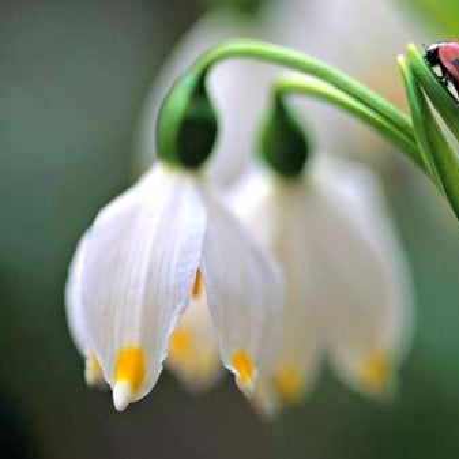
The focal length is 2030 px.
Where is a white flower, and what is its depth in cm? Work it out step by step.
Pixel: (331, 278)
Edges: (307, 169), (361, 392)
Size in pixels = √((361 − 307)² + (392 − 169)²) = 229 px
Real size ≈ 2.0 cm
Depth = focal length × real size / size in pixels = 2030 × 2.0 / 229 = 17.7 cm
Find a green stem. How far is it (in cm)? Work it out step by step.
Pixel: (328, 75)
Edges: (217, 45), (410, 127)
Size in pixels = √((410 − 217)² + (127 − 45)²) = 210 px
Real size ≈ 1.4 cm
Depth = focal length × real size / size in pixels = 2030 × 1.4 / 210 = 13.5 cm
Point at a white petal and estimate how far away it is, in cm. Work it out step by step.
Pixel: (142, 274)
Edges: (117, 407), (166, 168)
Size in pixels = √((166 − 117)² + (407 − 168)²) = 244 px
Real size ≈ 1.8 cm
Depth = focal length × real size / size in pixels = 2030 × 1.8 / 244 = 15.0 cm
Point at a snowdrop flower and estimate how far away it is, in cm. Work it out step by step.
Pixel: (172, 275)
Edges: (147, 392), (188, 76)
Size in pixels = √((188 − 147)² + (392 − 76)²) = 319 px
Real size ≈ 2.4 cm
Depth = focal length × real size / size in pixels = 2030 × 2.4 / 319 = 15.3 cm
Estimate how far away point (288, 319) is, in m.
0.170
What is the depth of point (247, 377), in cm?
14.8
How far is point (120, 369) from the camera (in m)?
0.145
